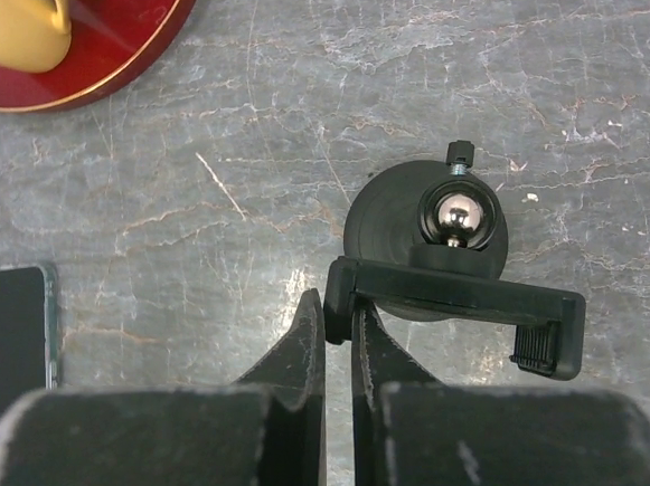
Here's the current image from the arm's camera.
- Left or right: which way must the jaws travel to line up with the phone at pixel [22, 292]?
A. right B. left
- B.
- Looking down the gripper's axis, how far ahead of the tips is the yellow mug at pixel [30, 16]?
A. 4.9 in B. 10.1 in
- B.
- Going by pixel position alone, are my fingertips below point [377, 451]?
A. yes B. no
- B.
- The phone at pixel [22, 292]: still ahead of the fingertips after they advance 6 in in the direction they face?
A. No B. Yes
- A.
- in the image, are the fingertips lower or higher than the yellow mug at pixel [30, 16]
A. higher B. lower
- B.
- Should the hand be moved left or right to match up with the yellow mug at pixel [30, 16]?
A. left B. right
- A.
